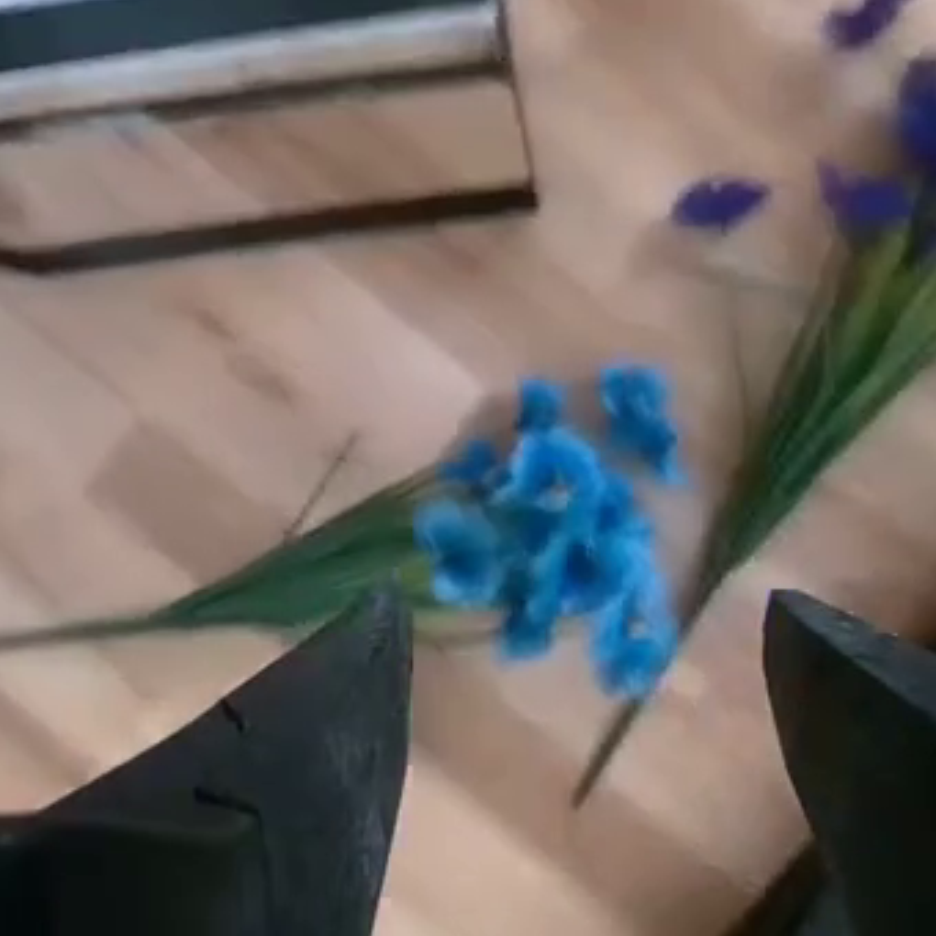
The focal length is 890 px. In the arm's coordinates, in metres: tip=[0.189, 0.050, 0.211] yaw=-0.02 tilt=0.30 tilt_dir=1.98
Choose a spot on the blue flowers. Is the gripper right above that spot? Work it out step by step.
Blue flowers: pixel (557, 535)
Where the gripper would land: (624, 486)
Error right in the image ≈ -0.019 m
Error up in the image ≈ -0.012 m
Image right, in the arm's axes = (cos(yaw), sin(yaw)) = (cos(-0.02), sin(-0.02)) = (1.000, -0.020)
Image up, in the arm's axes = (-sin(yaw), cos(yaw)) = (0.020, 1.000)
Move = error right * image right + error up * image up = -0.019 * (1.000, -0.020) + (-0.012) * (0.020, 1.000) = (-0.019, -0.012) m
Goal = tip + move = (0.189, 0.050) + (-0.019, -0.012) = (0.170, 0.038) m
Length of the move = sqrt((-0.019)^2 + (-0.012)^2) = 0.022 m
Lined up (within 0.02 m)? 0.022 >= 0.02, so no
